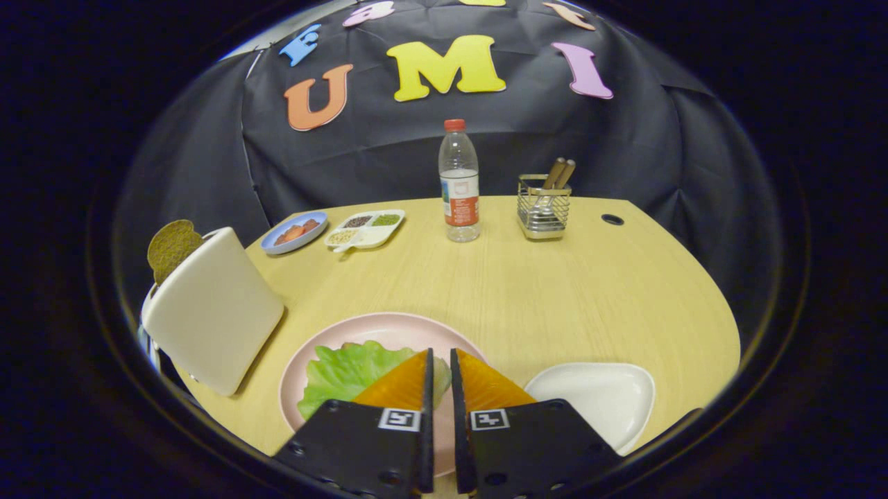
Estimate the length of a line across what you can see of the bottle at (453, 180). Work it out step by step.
True size ≈ 5.9 cm
Edge pixels: (440, 181), (478, 179)
Apparent size = √((478 - 440)² + (181 - 179)²) = 38 px
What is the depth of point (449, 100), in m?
0.527
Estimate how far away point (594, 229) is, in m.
0.383
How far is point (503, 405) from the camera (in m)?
0.075
